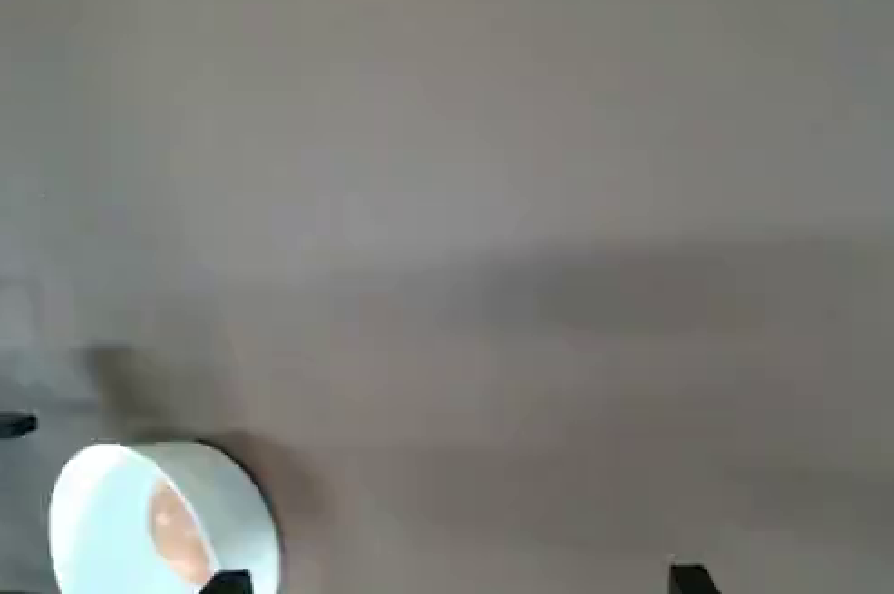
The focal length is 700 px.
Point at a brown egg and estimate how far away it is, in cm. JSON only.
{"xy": [174, 535], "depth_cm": 37.4}
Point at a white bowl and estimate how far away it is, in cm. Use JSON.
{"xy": [124, 593], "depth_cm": 37.8}
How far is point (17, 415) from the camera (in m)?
0.39
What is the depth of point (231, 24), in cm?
32.5
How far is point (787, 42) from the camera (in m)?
0.22
